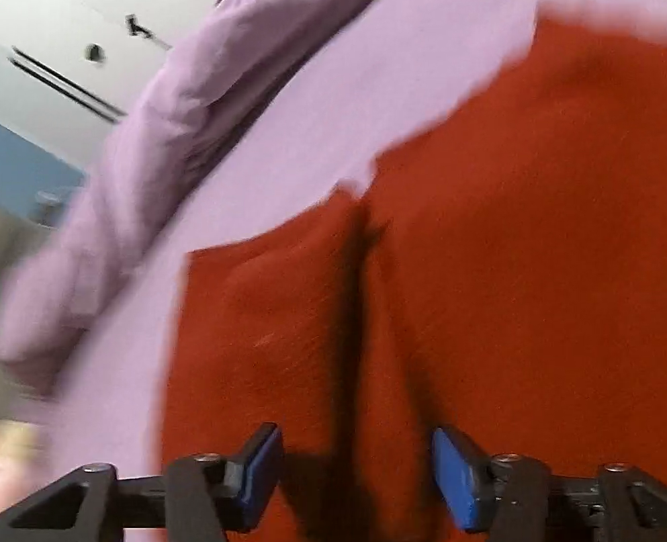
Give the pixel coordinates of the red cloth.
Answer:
(584, 299)

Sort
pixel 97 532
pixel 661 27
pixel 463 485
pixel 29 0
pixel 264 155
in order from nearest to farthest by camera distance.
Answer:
pixel 97 532, pixel 463 485, pixel 661 27, pixel 264 155, pixel 29 0

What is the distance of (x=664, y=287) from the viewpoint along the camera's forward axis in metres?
0.131

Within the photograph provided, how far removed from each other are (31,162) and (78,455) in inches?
82.27

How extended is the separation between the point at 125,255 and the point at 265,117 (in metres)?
0.433

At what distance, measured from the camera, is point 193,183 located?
0.762 meters

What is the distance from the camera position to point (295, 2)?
0.592m

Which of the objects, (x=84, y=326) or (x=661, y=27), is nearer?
(x=661, y=27)

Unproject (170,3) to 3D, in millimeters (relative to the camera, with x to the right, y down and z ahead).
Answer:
(-675, -1121, 1768)

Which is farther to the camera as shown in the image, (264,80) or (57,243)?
(57,243)

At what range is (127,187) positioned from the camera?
0.792 metres

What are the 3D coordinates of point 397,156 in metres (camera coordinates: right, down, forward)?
(0.039, -0.070, 0.294)

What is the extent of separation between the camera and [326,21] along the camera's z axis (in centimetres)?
61.5

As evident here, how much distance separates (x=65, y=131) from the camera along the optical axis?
2.135 metres

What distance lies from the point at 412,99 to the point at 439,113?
4.5 centimetres

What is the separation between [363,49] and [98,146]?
84.15 inches

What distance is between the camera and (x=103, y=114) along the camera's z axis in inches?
82.67

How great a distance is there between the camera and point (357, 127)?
1.287 ft
